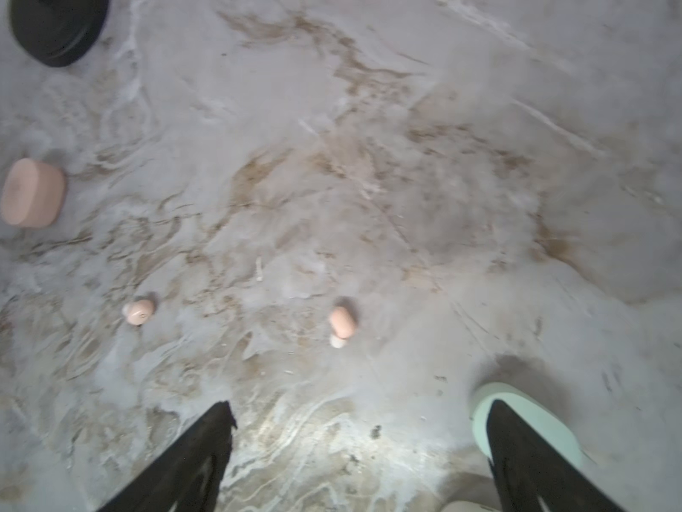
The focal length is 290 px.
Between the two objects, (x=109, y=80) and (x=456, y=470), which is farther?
(x=109, y=80)

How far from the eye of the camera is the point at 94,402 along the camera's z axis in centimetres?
27.7

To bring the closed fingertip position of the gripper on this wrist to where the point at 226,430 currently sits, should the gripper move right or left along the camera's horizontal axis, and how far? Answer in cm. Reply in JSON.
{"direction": "left", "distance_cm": 4.1}

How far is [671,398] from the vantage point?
0.513 feet

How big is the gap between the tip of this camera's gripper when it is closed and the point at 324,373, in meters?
0.128

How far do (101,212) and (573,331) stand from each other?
402 millimetres

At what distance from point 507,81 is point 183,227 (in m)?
0.280

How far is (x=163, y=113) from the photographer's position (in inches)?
10.88

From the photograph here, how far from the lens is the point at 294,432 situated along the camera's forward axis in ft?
0.727

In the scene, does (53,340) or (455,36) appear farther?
(53,340)

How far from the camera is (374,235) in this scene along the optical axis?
0.700ft

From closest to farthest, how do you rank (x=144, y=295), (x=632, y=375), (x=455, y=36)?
1. (x=632, y=375)
2. (x=455, y=36)
3. (x=144, y=295)

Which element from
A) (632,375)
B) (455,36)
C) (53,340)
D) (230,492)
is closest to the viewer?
(632,375)

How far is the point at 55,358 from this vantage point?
0.293m

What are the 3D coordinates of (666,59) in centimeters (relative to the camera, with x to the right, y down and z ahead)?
(20.8, -11.7, 16.7)

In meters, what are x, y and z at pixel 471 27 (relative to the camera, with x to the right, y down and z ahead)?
(0.096, -0.158, 0.203)

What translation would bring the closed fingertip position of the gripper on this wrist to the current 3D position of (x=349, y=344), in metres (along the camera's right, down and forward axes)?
(0.001, 0.012, 0.119)

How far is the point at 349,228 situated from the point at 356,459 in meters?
0.158

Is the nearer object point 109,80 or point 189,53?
point 189,53

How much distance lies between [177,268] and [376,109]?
0.686 ft

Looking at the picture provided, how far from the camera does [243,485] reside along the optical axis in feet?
0.756

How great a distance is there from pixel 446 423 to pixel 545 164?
17.7 centimetres

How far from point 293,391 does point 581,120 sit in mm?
271

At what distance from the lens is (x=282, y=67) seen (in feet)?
0.802

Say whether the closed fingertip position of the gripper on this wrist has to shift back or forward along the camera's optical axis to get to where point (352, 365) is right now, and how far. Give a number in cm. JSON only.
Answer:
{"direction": "forward", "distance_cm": 11.7}

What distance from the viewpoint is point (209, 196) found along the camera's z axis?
257 mm

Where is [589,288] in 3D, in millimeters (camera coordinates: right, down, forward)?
(159, 19, 172)
